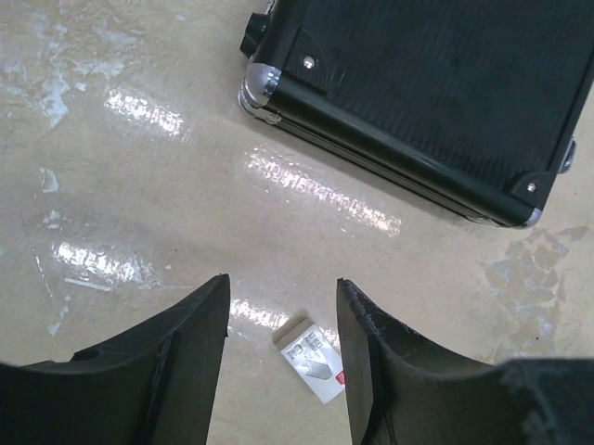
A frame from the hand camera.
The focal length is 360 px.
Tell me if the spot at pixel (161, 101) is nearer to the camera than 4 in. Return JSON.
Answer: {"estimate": false}
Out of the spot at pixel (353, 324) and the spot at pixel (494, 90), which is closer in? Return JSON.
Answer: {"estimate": "spot at pixel (353, 324)"}
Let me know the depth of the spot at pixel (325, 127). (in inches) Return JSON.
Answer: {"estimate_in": 7.6}
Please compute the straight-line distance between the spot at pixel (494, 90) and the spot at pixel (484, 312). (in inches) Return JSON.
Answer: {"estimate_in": 7.2}
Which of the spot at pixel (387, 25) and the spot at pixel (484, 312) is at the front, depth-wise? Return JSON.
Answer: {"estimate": "spot at pixel (387, 25)"}
